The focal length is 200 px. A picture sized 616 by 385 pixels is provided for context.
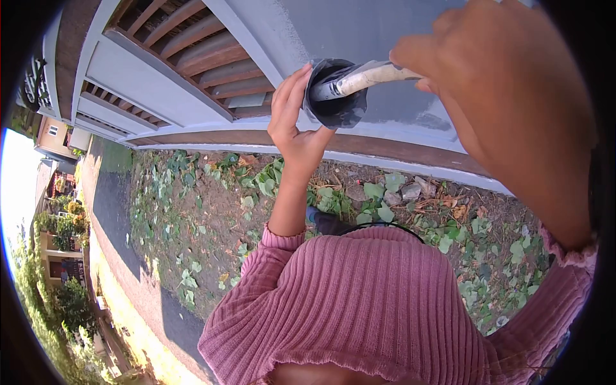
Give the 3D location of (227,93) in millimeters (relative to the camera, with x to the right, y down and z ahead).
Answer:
(-311, -414, 696)

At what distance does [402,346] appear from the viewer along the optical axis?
11.1 cm

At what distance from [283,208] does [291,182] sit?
5.2 cm

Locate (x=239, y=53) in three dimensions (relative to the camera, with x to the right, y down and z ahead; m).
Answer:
(-0.182, -0.401, 0.439)

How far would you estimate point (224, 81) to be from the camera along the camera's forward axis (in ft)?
1.978

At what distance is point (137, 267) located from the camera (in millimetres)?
1966

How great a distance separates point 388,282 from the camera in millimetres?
186

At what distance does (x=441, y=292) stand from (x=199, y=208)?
1882mm

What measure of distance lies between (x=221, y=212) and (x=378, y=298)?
1.604 m

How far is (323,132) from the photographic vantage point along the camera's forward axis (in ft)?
0.701

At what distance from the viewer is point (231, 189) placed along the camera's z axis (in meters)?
1.549

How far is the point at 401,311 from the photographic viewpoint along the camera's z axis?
0.486 ft

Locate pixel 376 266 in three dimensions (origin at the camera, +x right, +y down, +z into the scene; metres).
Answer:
(0.086, 0.085, 0.209)

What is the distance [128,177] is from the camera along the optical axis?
2.264m

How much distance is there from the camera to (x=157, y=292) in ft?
5.724
